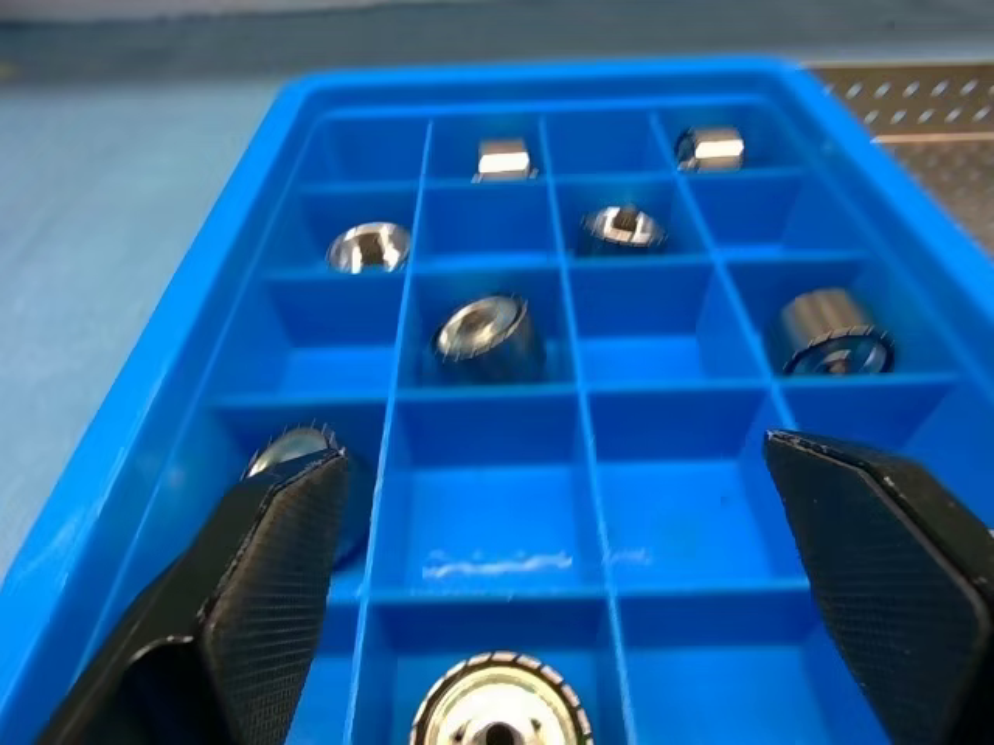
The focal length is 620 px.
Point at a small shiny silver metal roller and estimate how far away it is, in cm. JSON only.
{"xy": [488, 342], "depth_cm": 19.5}
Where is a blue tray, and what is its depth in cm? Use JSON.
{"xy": [564, 554], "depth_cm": 18.1}
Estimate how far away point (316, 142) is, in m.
0.259
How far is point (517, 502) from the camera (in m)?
0.192
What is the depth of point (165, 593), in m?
0.062
